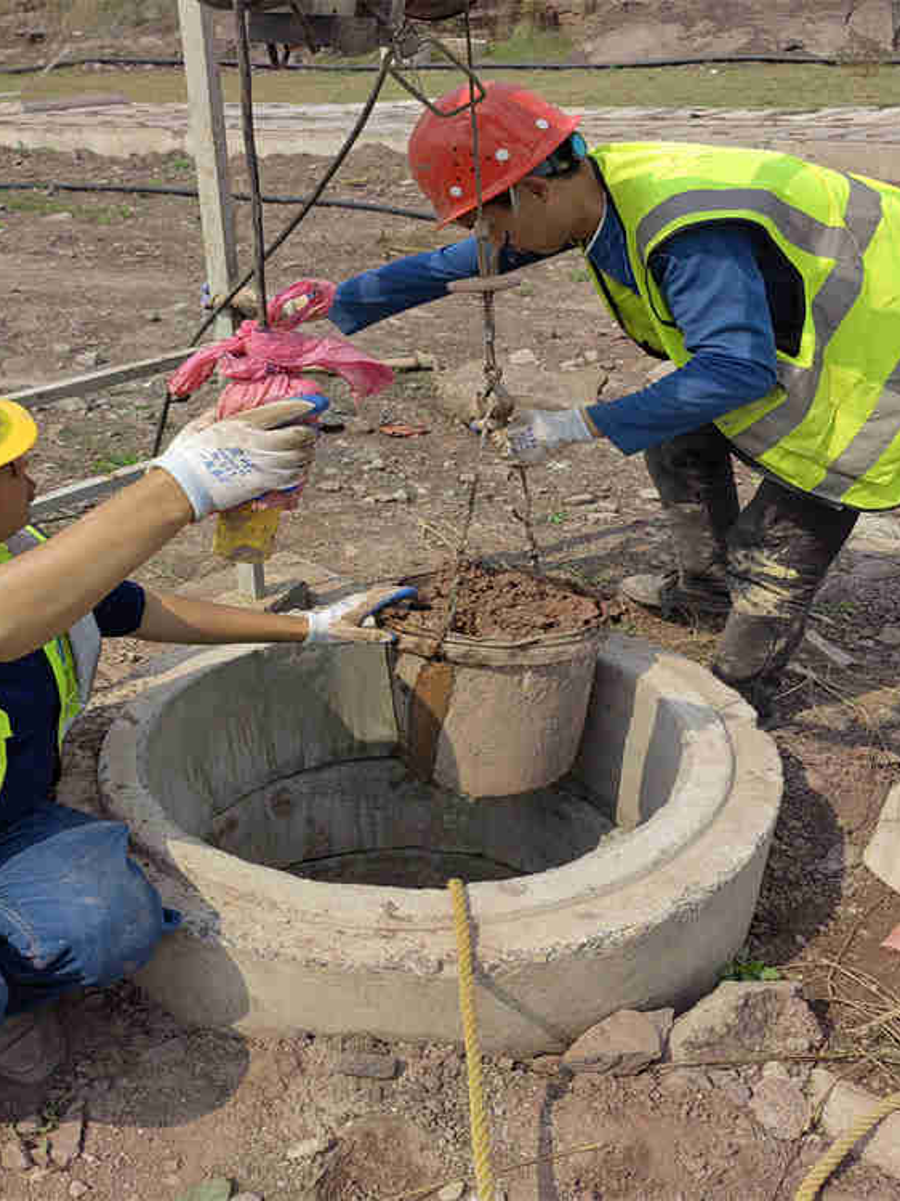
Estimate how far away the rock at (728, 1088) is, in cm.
216.0
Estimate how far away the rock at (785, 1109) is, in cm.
212.7
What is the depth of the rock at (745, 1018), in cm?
223.0
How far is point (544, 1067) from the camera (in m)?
2.174
